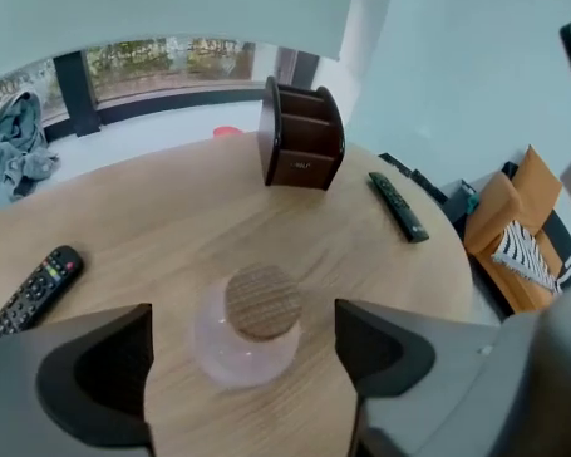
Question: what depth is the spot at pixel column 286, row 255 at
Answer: roughly 215 millimeters

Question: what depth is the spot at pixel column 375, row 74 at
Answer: roughly 588 millimeters

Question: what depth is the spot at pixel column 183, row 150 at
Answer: roughly 283 millimeters

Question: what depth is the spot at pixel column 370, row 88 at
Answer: roughly 633 millimeters

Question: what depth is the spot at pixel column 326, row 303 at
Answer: roughly 195 millimeters

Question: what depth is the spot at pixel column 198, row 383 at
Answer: roughly 119 millimeters

